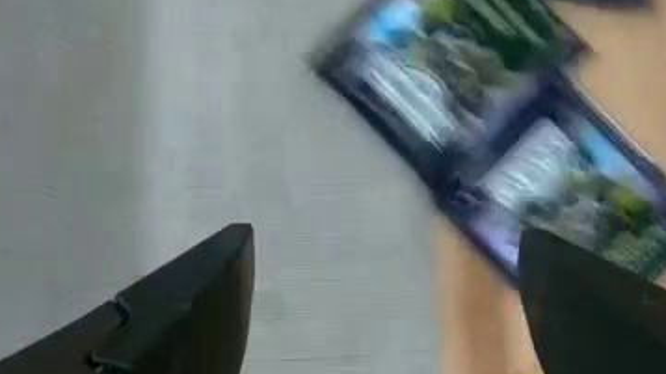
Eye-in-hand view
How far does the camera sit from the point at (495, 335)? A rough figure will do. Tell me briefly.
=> Along the camera's viewing axis, the point at (495, 335) is 8 inches out.
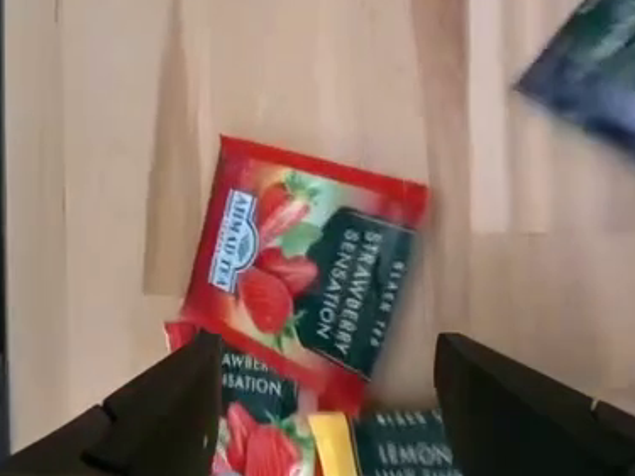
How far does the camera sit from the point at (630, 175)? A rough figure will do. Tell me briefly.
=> Along the camera's viewing axis, the point at (630, 175) is 5 inches out.
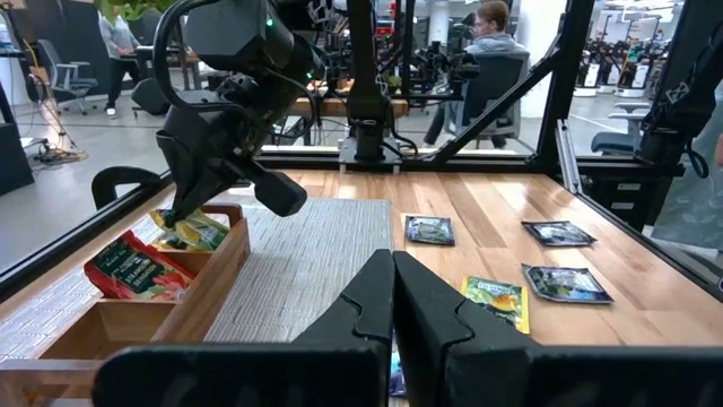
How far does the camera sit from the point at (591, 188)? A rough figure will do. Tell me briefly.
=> Along the camera's viewing axis, the point at (591, 188) is 30 inches out.
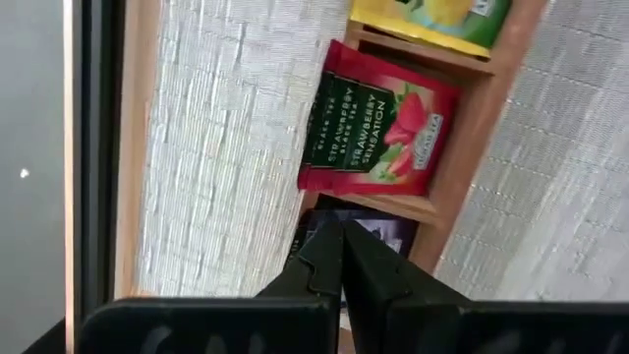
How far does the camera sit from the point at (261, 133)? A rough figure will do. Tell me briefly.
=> Along the camera's viewing axis, the point at (261, 133) is 8 inches out.
